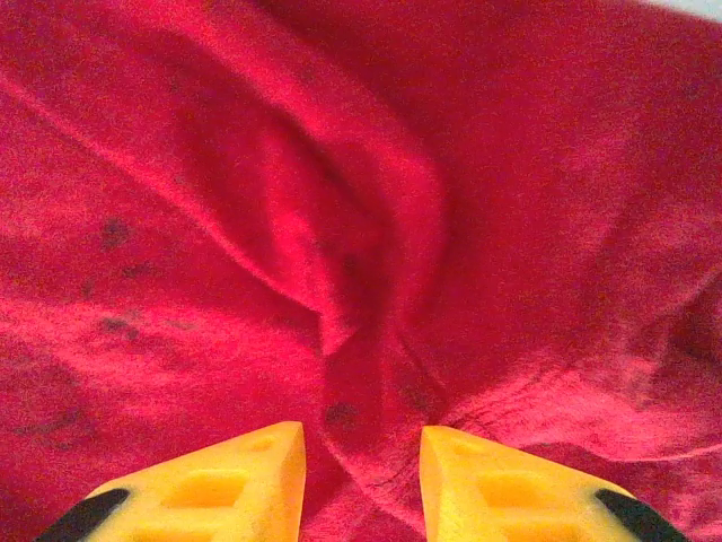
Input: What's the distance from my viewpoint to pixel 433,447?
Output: The z-distance from the camera to pixel 433,447 is 7.9 cm.
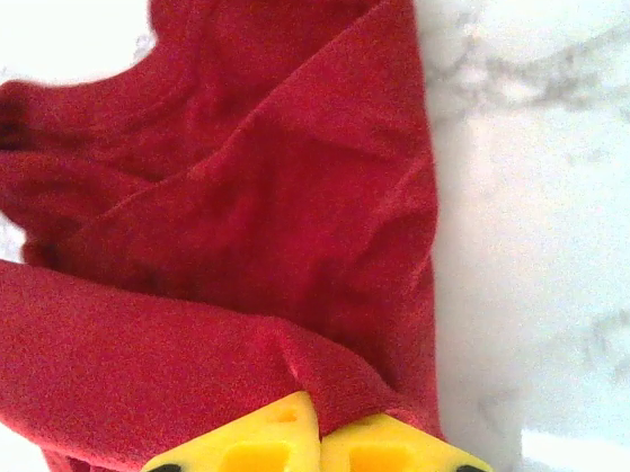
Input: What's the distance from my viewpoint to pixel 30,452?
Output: The z-distance from the camera to pixel 30,452 is 36.0 cm.
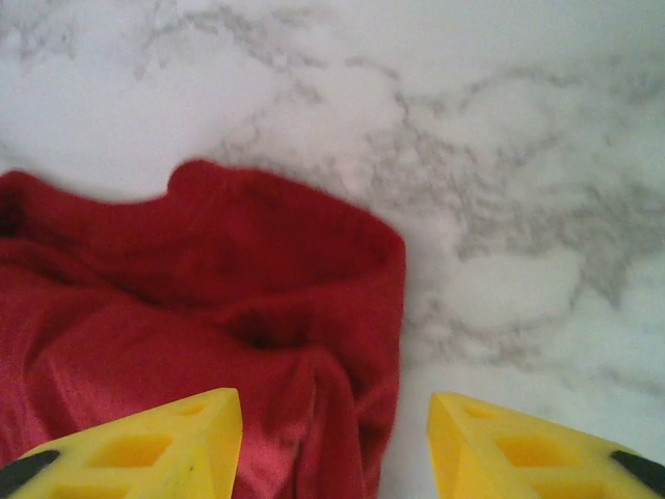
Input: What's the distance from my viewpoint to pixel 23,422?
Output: The z-distance from the camera to pixel 23,422 is 16.2 cm.
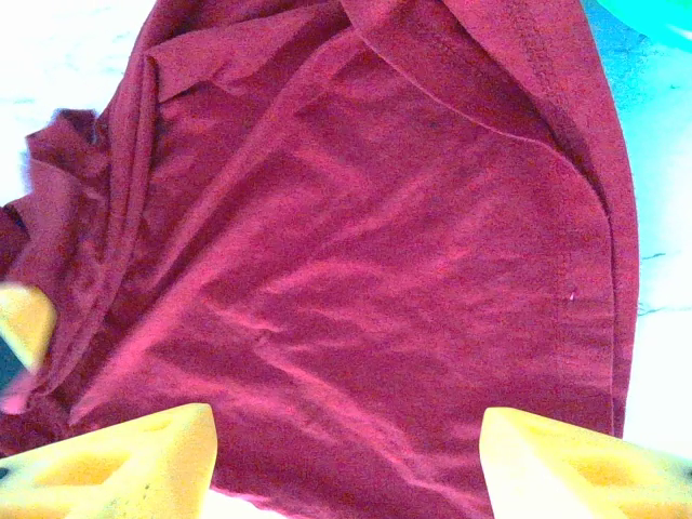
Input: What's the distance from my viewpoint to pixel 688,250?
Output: The z-distance from the camera to pixel 688,250 is 18.8 cm.
